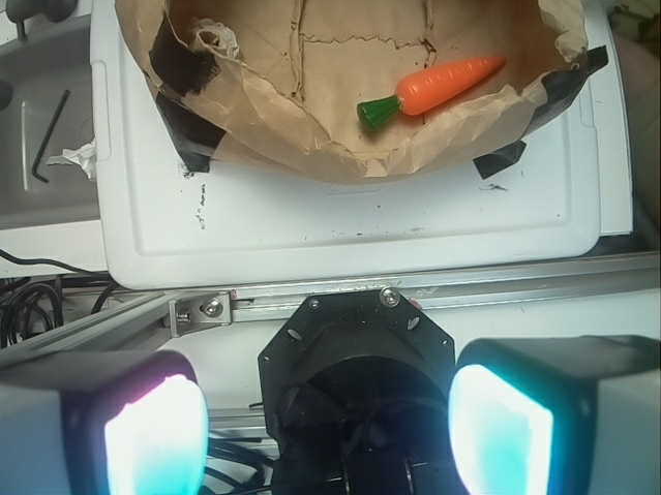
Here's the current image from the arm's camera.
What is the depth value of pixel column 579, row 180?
around 29.1cm
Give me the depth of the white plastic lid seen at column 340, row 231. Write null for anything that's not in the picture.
around 28.2cm
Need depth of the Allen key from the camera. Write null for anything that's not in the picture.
around 27.8cm
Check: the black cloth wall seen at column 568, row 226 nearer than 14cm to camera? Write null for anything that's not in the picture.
null
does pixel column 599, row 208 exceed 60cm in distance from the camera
no
